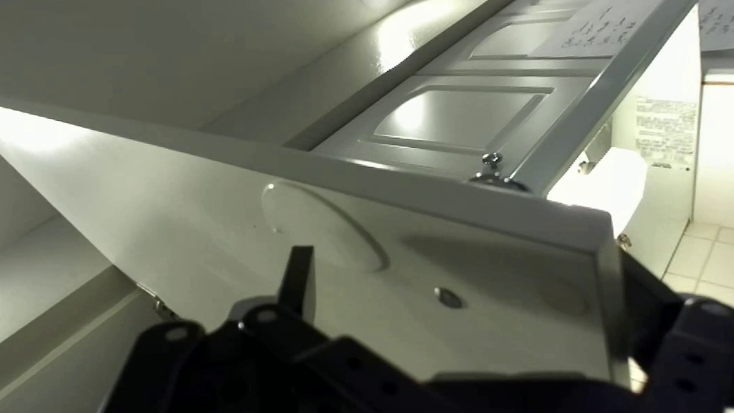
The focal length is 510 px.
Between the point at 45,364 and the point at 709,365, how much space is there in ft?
2.882

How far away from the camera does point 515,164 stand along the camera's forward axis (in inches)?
30.56

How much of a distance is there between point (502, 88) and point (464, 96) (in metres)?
0.077

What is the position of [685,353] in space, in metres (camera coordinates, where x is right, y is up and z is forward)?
(0.058, -0.027, 0.094)

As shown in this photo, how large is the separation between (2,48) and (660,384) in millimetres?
1140

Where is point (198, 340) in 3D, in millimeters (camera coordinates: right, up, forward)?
(-35, -28, 106)

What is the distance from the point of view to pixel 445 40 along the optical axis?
1267 millimetres

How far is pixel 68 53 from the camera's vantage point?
0.986m

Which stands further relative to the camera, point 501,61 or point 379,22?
point 379,22

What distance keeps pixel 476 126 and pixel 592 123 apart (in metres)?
0.387

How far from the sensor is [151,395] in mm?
88

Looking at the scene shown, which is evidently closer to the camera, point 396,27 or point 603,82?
point 603,82

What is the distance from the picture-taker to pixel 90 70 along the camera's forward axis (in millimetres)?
1022

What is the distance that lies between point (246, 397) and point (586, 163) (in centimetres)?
70.9

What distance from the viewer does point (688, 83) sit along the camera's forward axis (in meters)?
0.830

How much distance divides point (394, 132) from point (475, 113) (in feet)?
0.518

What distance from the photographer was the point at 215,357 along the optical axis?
11.0 centimetres

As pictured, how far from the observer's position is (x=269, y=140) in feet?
3.402

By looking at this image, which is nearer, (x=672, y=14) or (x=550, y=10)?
(x=672, y=14)

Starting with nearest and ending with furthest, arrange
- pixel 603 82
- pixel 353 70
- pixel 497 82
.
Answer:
pixel 603 82
pixel 497 82
pixel 353 70

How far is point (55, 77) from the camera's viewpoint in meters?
0.984

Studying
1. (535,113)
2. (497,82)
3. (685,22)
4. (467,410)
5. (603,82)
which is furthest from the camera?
(497,82)

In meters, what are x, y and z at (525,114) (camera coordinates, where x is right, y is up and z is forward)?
(0.277, 0.161, 0.889)
